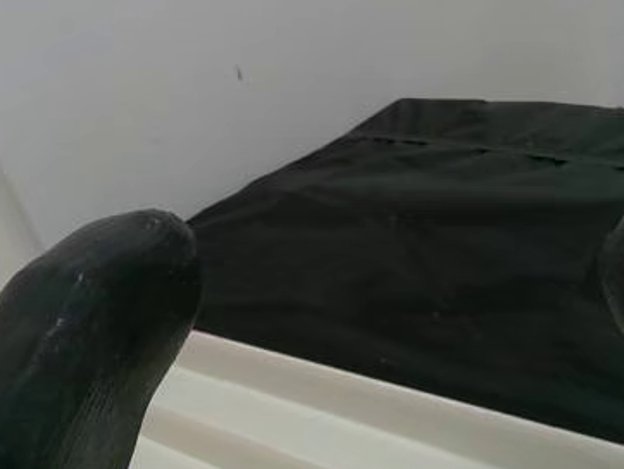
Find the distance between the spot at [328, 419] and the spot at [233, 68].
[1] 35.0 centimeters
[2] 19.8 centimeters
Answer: 1
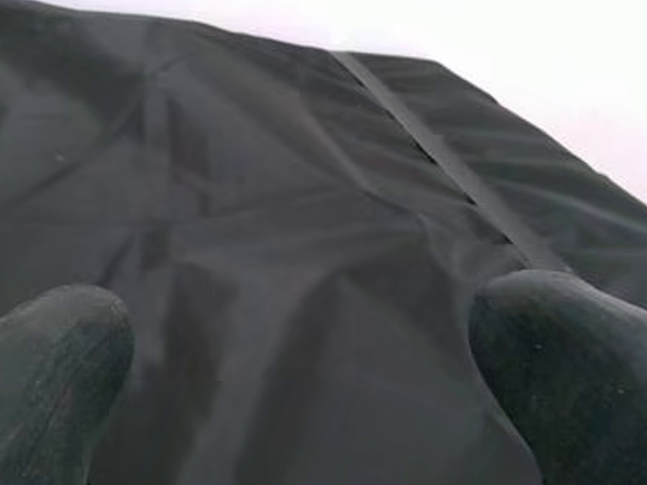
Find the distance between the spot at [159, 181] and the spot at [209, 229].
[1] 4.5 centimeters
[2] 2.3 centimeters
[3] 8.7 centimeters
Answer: 1
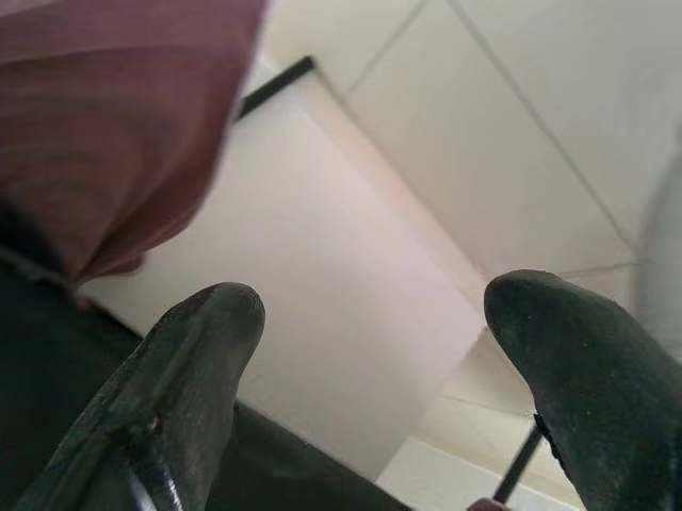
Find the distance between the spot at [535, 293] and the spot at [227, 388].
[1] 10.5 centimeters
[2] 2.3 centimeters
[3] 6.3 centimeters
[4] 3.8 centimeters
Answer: 3
